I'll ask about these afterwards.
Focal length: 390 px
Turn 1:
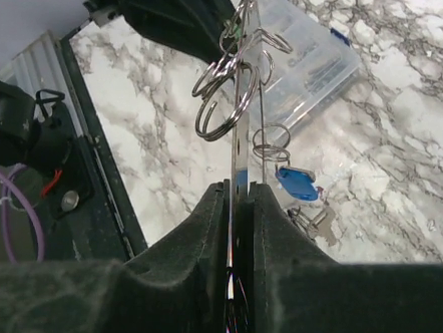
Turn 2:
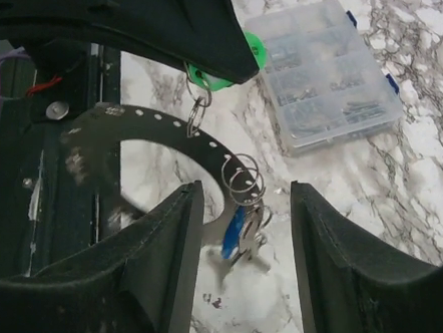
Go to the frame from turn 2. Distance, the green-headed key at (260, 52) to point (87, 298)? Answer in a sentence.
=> In the real scene, the green-headed key at (260, 52) and point (87, 298) are separated by 168 mm, point to point.
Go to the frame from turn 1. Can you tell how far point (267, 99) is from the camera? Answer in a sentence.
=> Point (267, 99) is at a depth of 461 mm.
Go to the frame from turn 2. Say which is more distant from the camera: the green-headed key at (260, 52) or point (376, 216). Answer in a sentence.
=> Of the green-headed key at (260, 52) and point (376, 216), the one sitting further away is point (376, 216).
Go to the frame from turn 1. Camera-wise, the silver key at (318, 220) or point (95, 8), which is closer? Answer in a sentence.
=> Between the silver key at (318, 220) and point (95, 8), the one closer to the camera is point (95, 8).
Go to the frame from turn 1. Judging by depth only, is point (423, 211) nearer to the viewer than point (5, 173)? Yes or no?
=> Yes
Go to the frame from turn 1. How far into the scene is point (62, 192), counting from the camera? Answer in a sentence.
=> The z-distance from the camera to point (62, 192) is 585 mm.
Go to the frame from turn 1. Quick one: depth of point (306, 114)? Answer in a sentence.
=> From where the picture was taken, point (306, 114) is about 423 mm away.
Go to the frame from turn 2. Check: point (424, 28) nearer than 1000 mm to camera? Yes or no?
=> Yes
